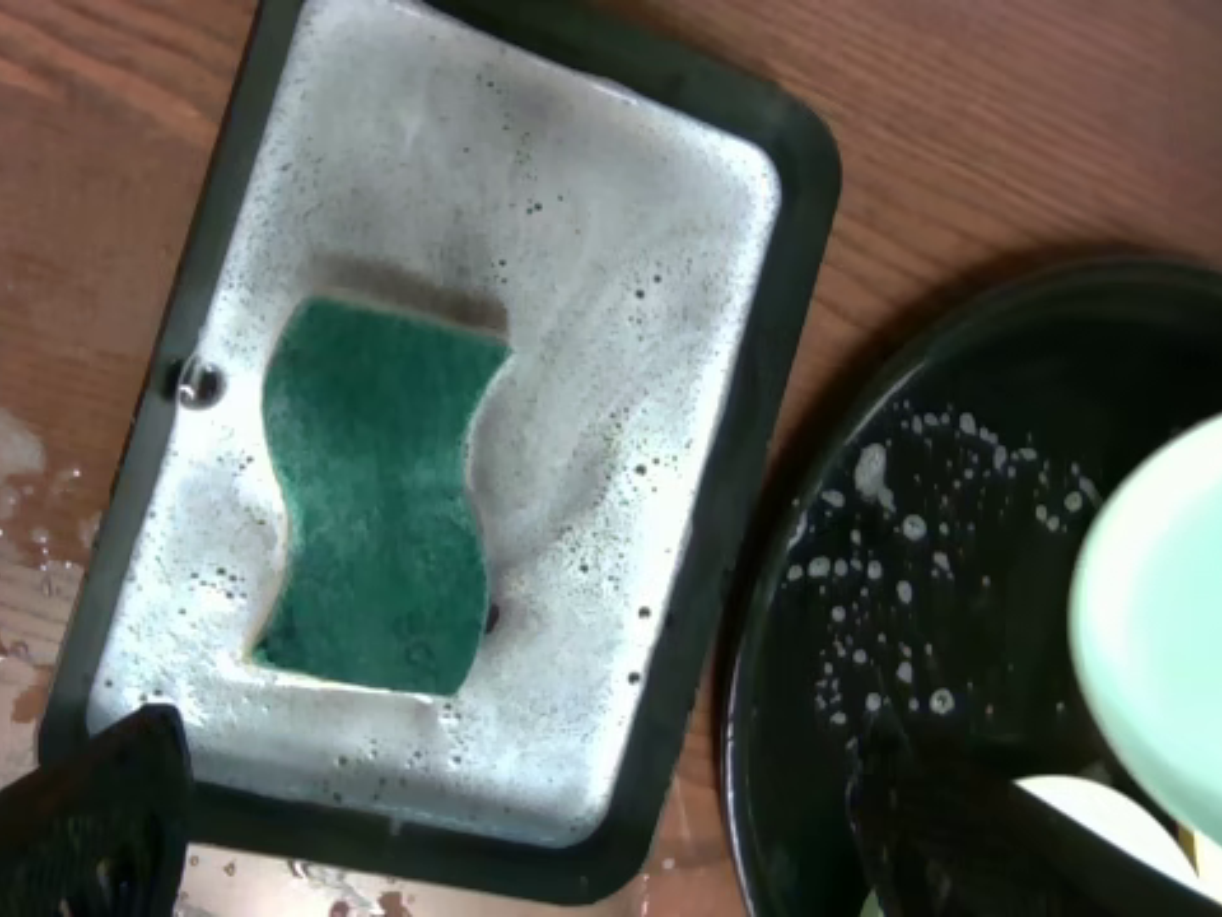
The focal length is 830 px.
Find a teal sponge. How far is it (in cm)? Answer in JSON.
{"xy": [380, 497], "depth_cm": 25.2}
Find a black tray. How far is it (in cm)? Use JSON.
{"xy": [899, 587], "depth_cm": 32.2}
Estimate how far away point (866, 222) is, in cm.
32.0
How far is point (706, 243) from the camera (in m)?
0.290
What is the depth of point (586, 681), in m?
0.286
